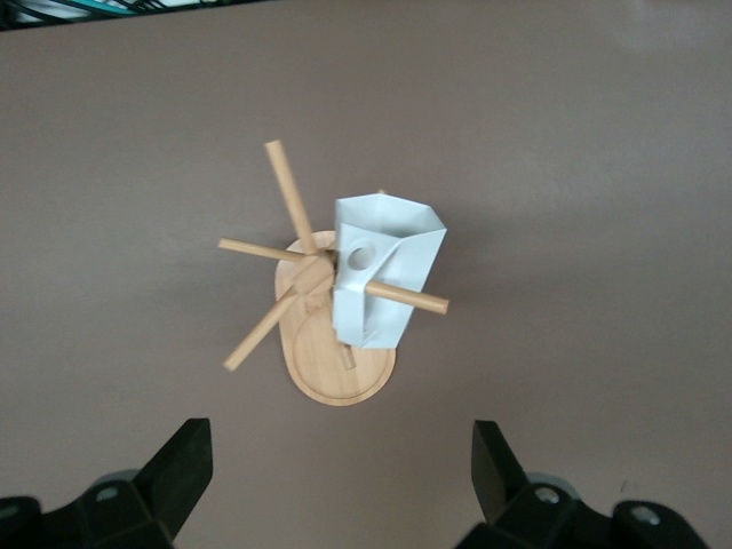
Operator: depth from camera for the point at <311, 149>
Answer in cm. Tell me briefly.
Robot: Roughly 53.3 centimetres from the viewpoint.
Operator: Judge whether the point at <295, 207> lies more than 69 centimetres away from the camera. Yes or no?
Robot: No.
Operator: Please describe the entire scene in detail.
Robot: A light wooden stand with several protruding pegs and a rounded base rests on a plain grey-brown surface, and a pale blue, angular cup-like container hangs on one of its pegs. Two black gripper fingers enter from the lower left and lower right corners. Some dark and teal cable-like strands are visible in the upper left corner.
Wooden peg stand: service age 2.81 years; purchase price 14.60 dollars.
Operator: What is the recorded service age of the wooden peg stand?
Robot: The recorded service age of the wooden peg stand is 2.81 years.
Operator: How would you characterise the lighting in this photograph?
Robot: Dim, soft and fairly even
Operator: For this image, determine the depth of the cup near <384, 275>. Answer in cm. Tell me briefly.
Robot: Roughly 29.8 centimetres from the viewpoint.
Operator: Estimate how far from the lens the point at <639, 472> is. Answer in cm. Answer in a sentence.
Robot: It's roughly 60.8 centimetres from the lens.
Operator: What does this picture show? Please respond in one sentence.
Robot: The picture shows a pale blue, faceted container hanging on a wooden peg stand, viewed from above with black gripper fingers at the lower edge.
